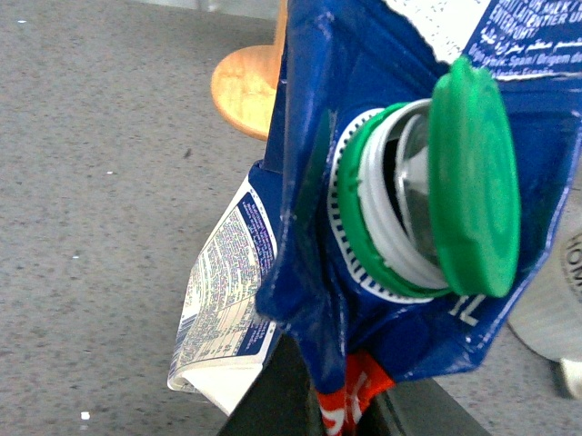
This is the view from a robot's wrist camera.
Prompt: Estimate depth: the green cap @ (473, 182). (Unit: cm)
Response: 5.0 centimetres from the camera.

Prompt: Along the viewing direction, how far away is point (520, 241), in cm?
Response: About 6.6 centimetres.

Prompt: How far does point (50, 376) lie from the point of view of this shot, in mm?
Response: The depth is 200 millimetres.

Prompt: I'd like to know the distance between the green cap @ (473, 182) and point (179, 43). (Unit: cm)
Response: Best guess: 40.4 centimetres.

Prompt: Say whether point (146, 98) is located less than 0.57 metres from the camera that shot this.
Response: yes

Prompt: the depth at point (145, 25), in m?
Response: It's roughly 0.386 metres from the lens.

